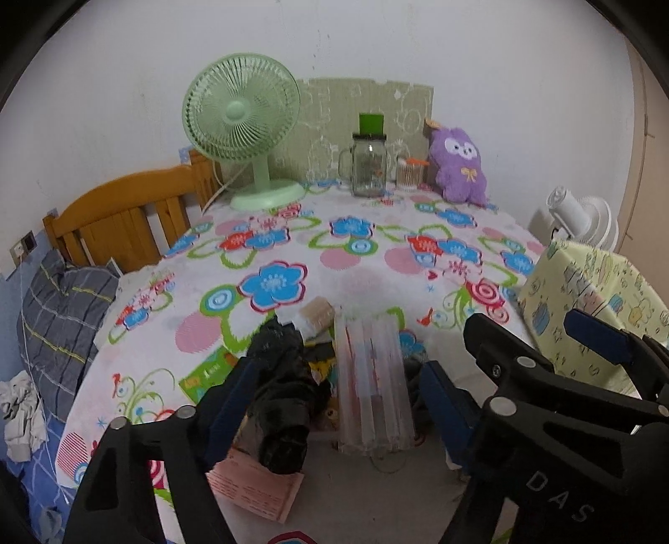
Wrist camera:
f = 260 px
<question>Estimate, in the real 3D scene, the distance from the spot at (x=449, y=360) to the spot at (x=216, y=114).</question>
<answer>approx 48.1 cm</answer>
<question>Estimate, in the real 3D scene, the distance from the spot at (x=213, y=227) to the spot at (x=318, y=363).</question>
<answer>approx 38.2 cm</answer>
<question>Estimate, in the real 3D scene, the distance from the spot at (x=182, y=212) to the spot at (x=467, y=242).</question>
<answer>approx 72.2 cm</answer>
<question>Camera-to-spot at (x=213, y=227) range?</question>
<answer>I'd say 43.8 cm.</answer>
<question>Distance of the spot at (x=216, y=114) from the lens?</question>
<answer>It's about 31.9 cm away.</answer>
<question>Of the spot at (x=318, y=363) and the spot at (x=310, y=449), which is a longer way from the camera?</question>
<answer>the spot at (x=318, y=363)</answer>
